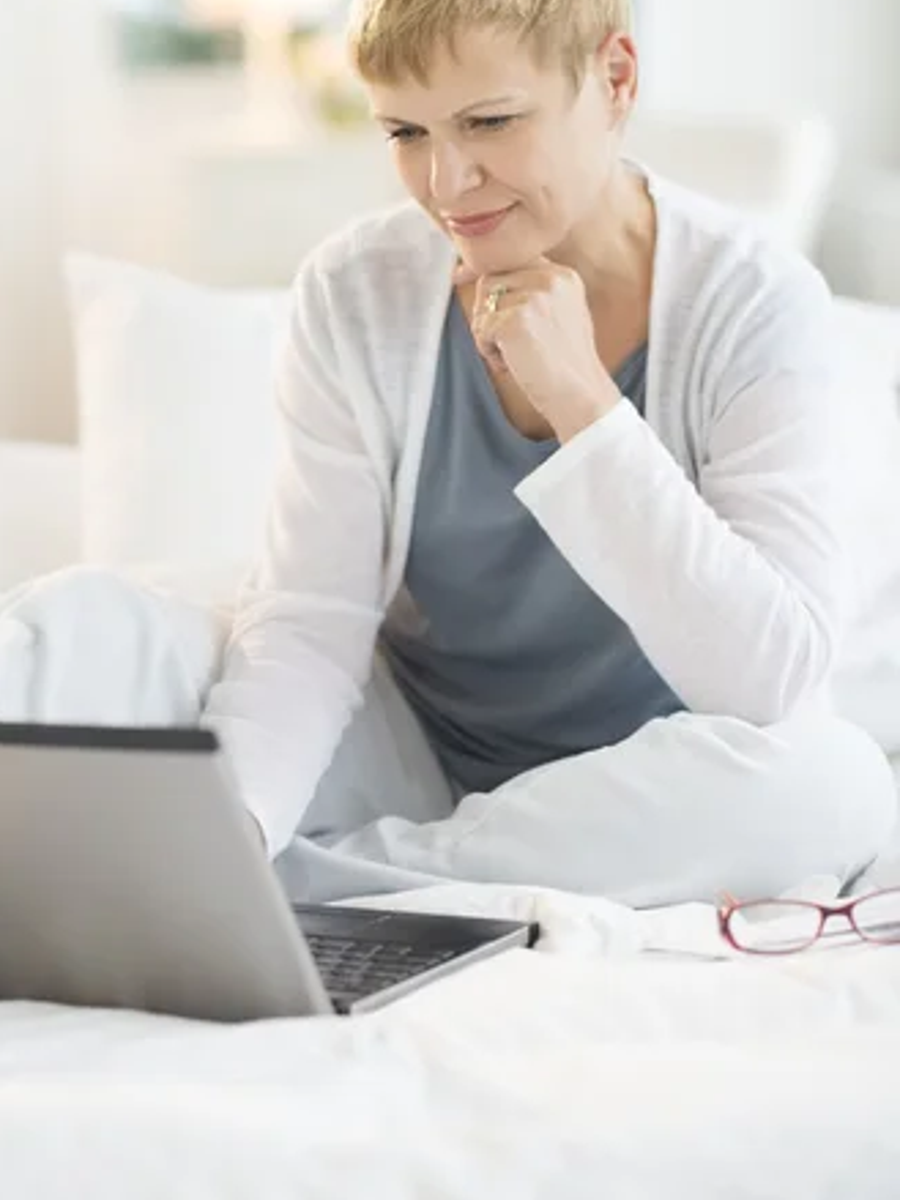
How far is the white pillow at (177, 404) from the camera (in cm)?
267.2
